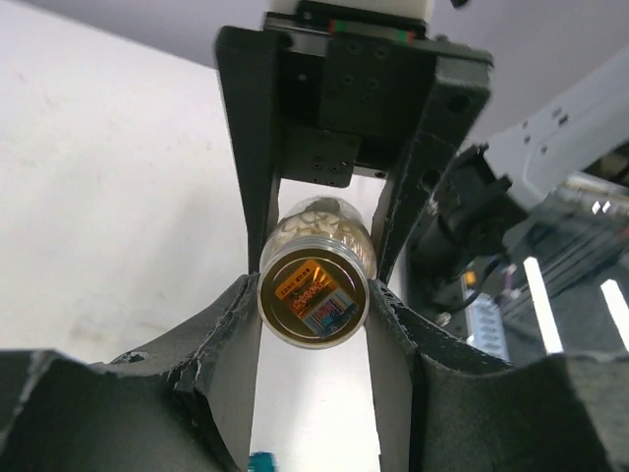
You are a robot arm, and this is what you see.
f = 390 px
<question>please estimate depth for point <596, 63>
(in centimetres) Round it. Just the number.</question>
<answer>56</answer>
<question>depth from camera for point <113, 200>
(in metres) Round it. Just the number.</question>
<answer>0.39</answer>
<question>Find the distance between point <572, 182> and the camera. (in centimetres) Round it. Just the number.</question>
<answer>70</answer>
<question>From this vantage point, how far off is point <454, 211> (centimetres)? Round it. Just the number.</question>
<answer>37</answer>
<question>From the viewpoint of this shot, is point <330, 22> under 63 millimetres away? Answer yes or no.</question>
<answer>no</answer>
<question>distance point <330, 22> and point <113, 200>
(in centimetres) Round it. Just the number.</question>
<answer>33</answer>
